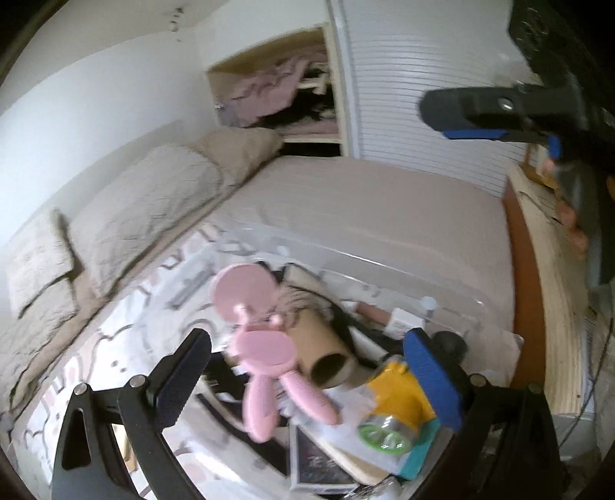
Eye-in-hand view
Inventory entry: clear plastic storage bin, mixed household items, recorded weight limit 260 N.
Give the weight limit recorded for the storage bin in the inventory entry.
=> 260 N
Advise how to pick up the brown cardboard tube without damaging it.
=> Grip it gently to avoid crushing
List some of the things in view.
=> Clear bin, pillows, sofa, pink bunny-shaped item, cardboard tube
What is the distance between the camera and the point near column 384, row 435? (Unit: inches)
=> Approximately 5.6 inches.
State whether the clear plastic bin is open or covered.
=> The clear plastic bin is open, with its contents exposed.
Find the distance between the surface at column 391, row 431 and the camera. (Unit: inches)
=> Approximately 5.0 inches.
